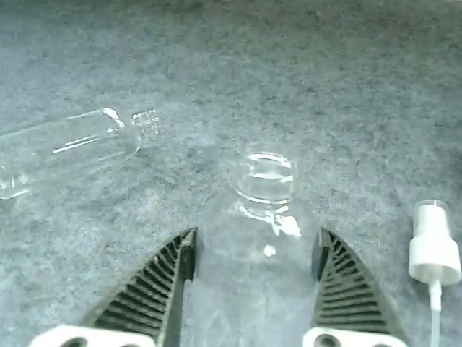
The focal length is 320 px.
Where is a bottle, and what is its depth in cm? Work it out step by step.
Location: (254, 296)
Edge pixels: (196, 241), (311, 251)
Apparent span = sqrt((311 - 196)**2 + (251 - 241)**2) = 115 px
True span ~ 3.8 cm
Depth = focal length * true span / apparent span = 320 * 3.8 / 115 = 10.6 cm
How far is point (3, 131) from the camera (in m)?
0.259
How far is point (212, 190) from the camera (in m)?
0.212
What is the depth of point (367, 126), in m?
0.237
